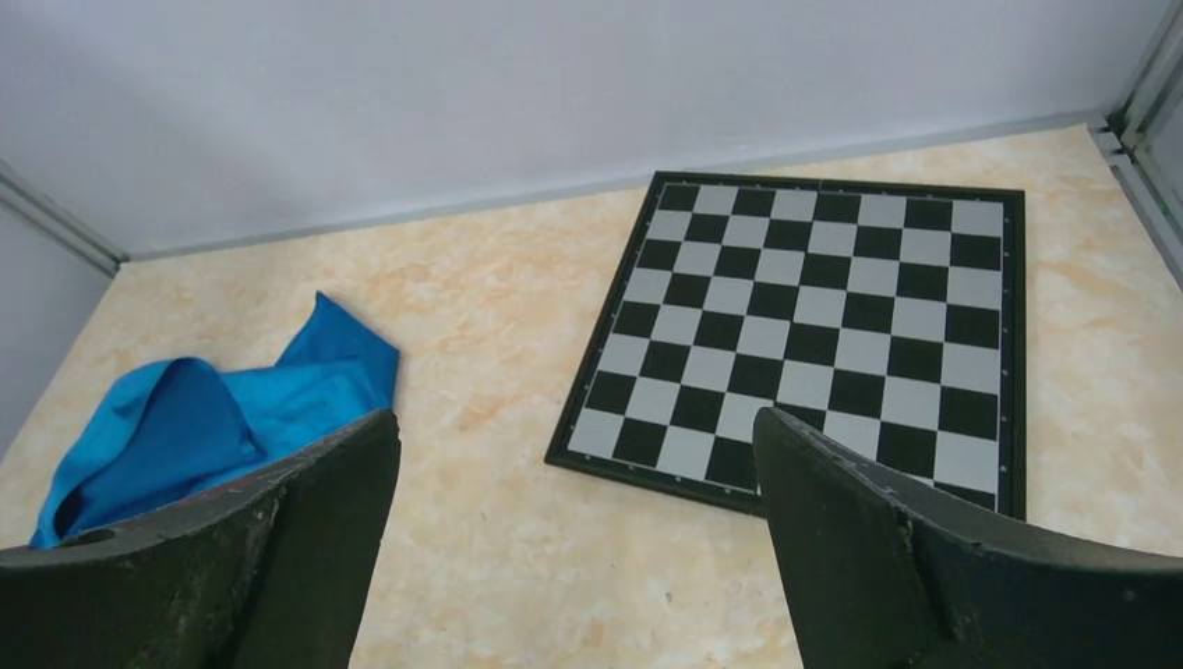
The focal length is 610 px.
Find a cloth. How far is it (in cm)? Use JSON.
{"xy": [190, 424], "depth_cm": 60.7}
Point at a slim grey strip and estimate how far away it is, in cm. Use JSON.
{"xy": [781, 159], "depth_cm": 60.4}
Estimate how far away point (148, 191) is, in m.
0.723
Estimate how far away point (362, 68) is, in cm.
56.4
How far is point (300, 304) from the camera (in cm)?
66.5
